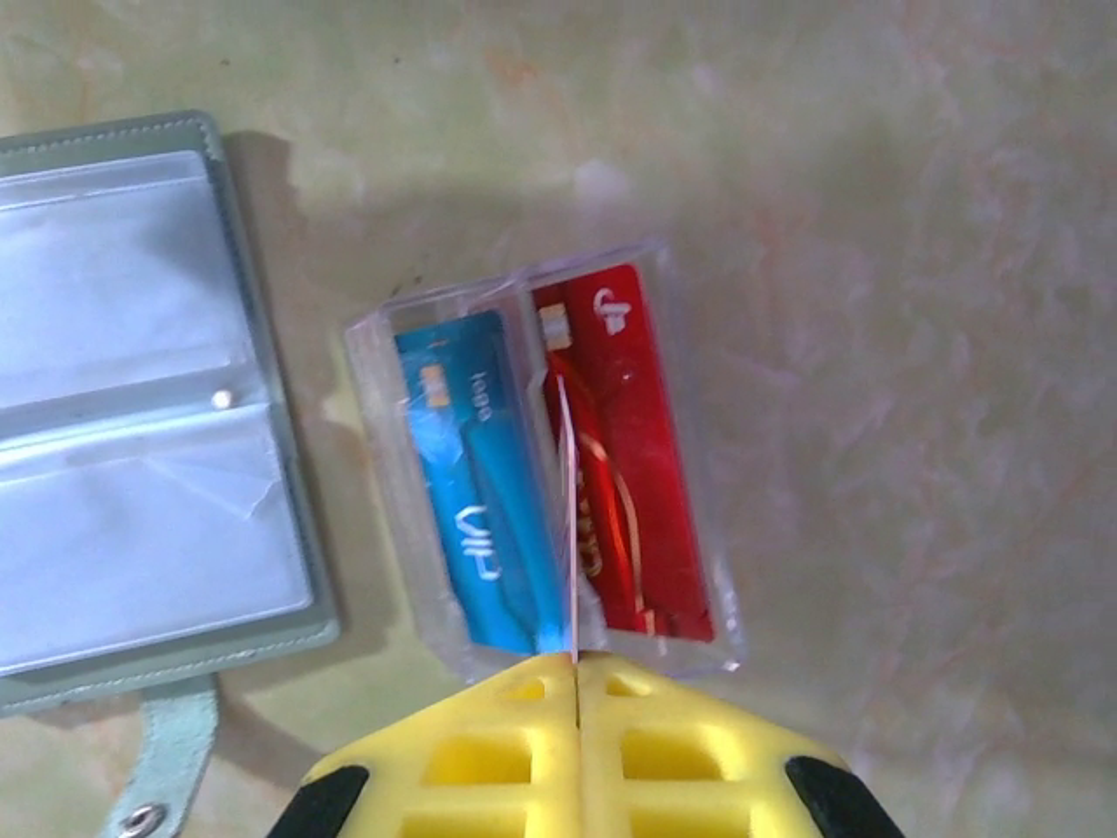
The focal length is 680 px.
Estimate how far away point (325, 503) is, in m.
0.21
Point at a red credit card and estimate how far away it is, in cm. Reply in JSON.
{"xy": [637, 542], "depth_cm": 16.9}
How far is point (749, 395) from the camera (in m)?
0.22
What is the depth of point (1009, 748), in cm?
24.8
